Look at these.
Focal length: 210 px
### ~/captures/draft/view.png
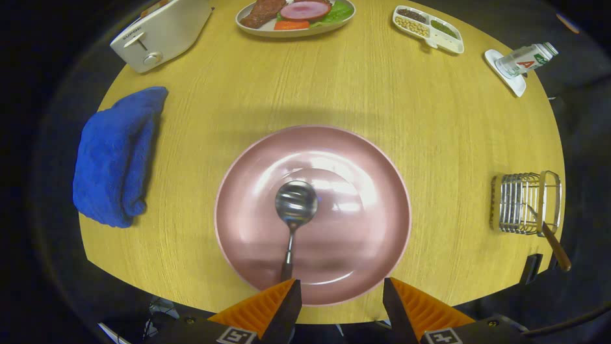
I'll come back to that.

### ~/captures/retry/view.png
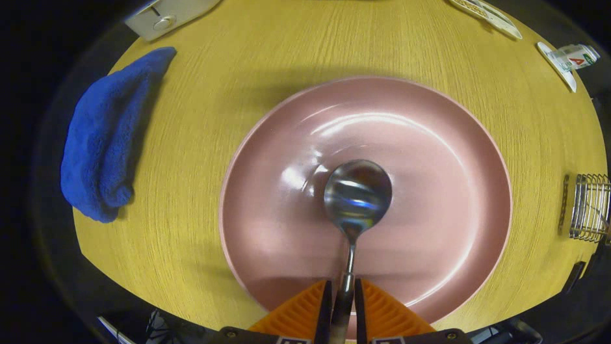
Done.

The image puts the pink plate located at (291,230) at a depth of 5 inches.
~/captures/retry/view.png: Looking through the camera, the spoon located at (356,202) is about 5 inches away.
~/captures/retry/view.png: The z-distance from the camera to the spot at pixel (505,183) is 4 inches.
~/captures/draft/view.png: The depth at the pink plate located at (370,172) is 9 inches.
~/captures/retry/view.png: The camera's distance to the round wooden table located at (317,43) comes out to 7 inches.
